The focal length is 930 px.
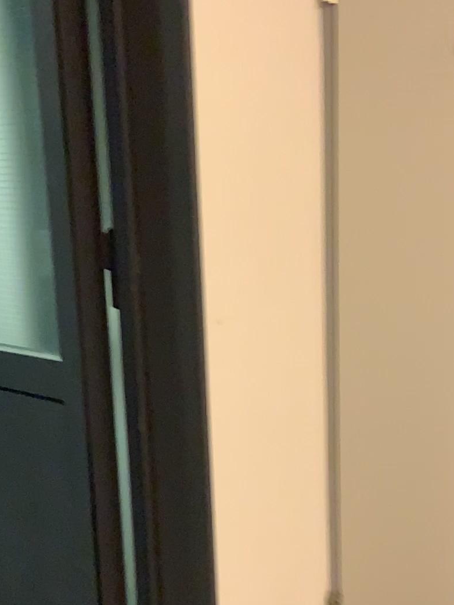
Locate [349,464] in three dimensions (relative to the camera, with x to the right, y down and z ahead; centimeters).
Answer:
(30, 40, 230)

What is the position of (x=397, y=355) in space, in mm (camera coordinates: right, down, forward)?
(402, 126, 2214)

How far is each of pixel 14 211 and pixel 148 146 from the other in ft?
1.06

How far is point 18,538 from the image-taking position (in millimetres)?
1920

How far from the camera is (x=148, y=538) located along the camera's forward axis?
175 centimetres

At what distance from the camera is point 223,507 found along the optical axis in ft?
6.08

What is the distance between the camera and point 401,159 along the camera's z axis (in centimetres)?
213

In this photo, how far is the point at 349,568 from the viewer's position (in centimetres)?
235

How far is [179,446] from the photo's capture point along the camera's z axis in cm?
169

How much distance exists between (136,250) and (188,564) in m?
0.60

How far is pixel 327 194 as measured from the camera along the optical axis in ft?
7.27

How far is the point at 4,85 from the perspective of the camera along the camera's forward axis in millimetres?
1716

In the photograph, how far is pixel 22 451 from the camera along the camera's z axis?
186cm

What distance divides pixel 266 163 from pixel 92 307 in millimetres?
517

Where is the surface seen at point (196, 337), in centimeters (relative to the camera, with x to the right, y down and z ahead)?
(-5, 6, 166)
